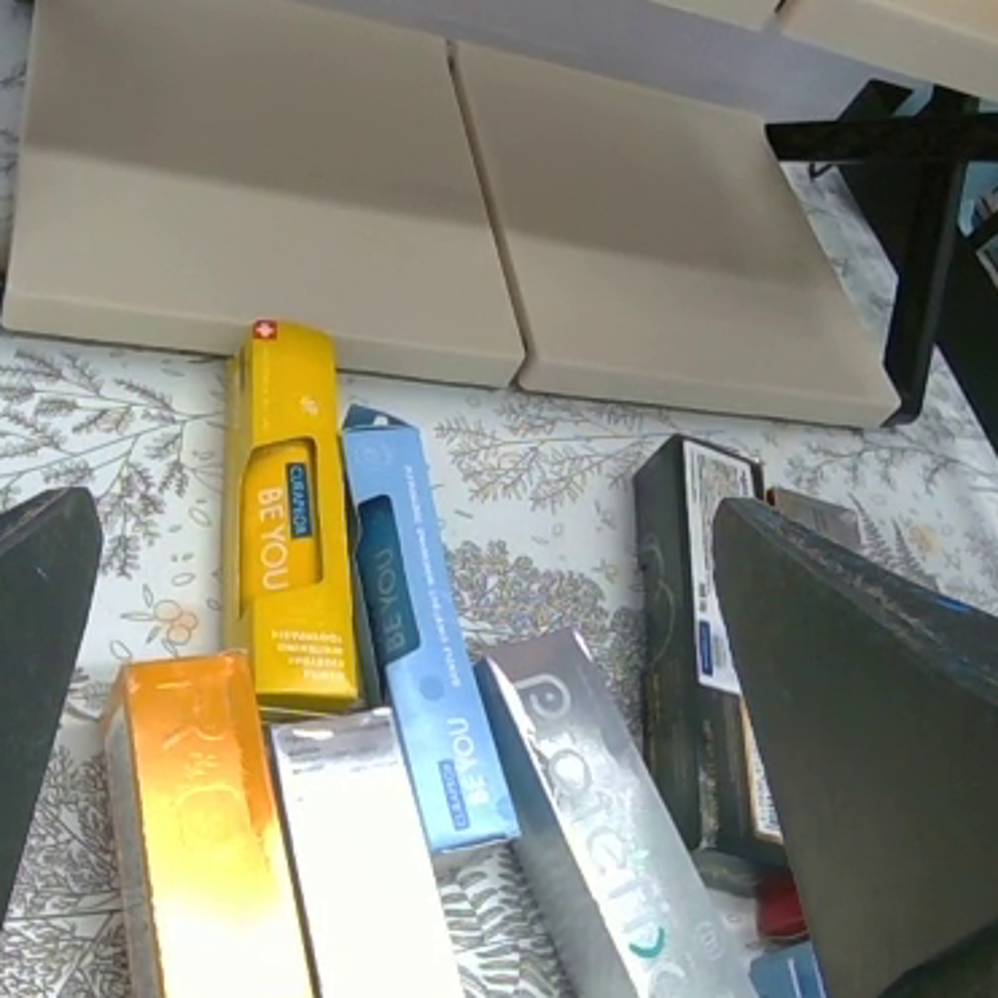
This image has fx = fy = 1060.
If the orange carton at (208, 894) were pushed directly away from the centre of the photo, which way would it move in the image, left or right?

left

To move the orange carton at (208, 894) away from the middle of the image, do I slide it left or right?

left

